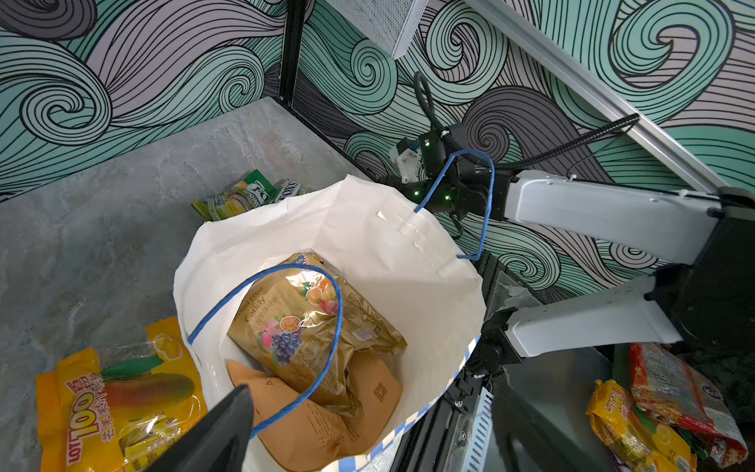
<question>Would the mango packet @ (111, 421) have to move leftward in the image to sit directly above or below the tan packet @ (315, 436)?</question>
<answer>no</answer>
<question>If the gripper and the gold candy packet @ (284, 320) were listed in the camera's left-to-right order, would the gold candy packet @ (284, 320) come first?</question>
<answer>yes</answer>
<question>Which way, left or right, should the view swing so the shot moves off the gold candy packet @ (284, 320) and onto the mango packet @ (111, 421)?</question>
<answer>left</answer>
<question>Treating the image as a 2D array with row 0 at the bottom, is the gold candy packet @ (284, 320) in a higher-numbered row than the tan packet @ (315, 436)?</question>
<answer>yes</answer>
